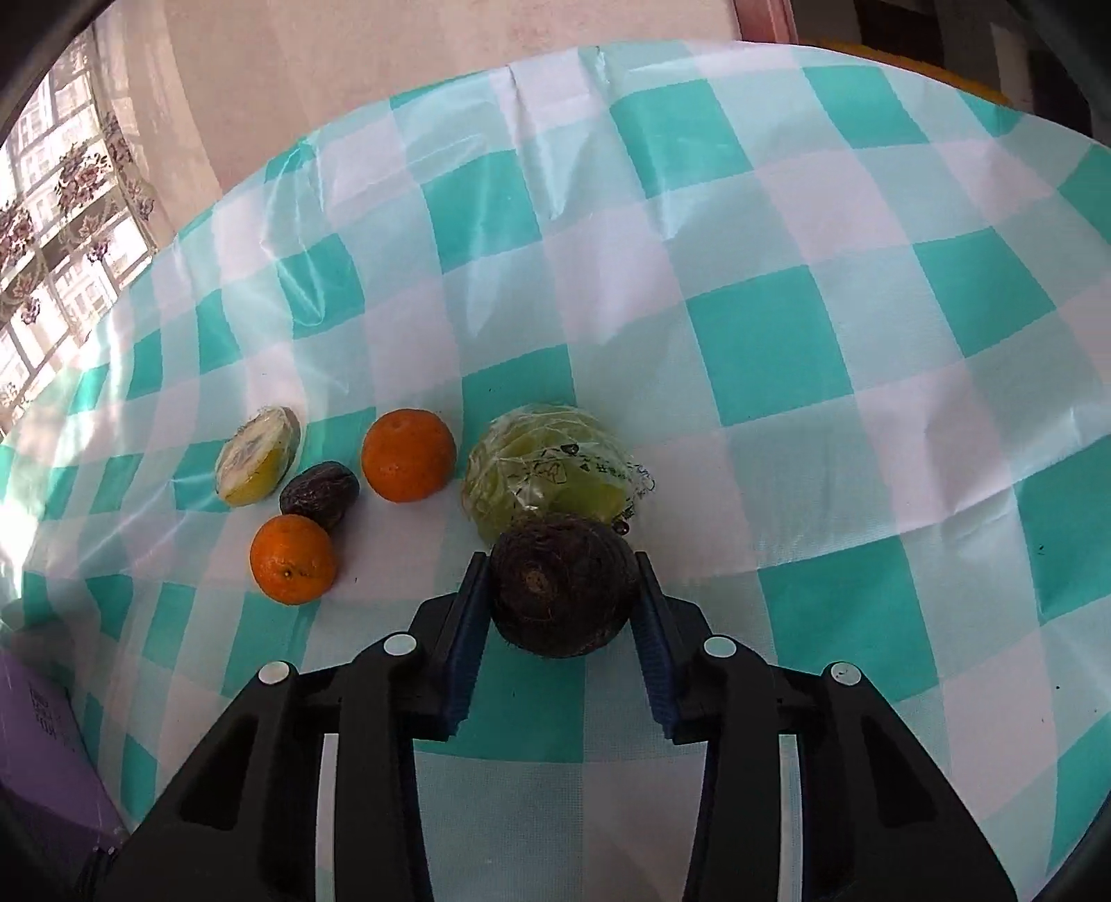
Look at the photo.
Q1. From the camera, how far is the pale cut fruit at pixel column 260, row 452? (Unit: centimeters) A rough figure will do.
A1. 20 cm

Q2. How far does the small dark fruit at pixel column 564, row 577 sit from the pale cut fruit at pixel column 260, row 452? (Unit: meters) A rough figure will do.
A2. 0.20 m

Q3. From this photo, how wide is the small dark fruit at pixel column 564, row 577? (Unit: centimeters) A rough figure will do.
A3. 4 cm

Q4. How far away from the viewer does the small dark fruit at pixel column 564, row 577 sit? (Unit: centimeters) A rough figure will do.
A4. 10 cm

